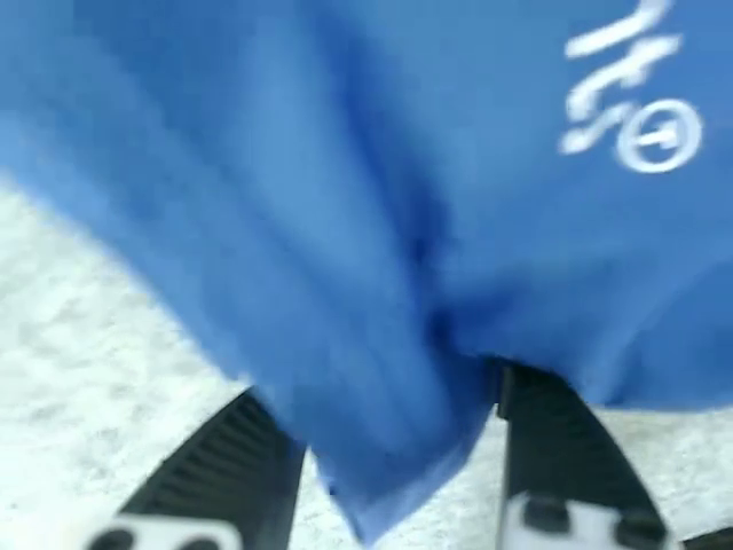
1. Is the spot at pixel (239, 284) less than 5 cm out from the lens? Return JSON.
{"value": false}
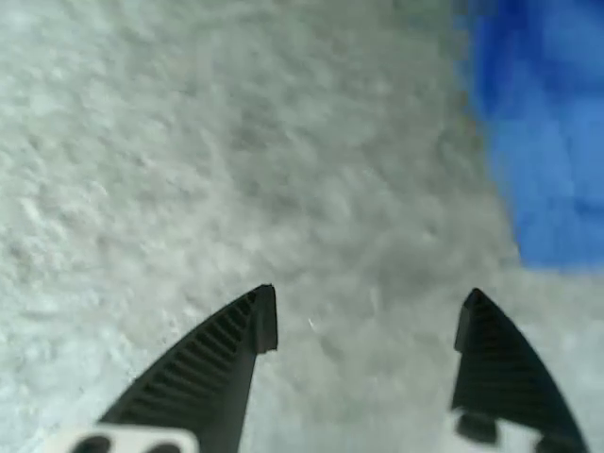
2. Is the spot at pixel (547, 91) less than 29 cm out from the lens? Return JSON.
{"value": true}
